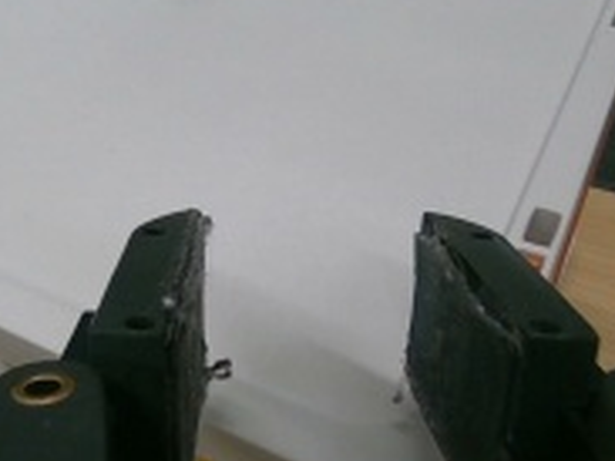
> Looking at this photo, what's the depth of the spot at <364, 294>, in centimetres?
14.1 centimetres, roughly.
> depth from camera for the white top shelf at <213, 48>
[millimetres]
Depth: 206 millimetres.
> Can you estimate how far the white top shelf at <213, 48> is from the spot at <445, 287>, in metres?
Roughly 0.135 metres in a straight line.
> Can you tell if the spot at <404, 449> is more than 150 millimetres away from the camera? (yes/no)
no
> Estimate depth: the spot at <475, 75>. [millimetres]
Roughly 193 millimetres.
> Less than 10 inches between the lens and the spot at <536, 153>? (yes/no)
yes
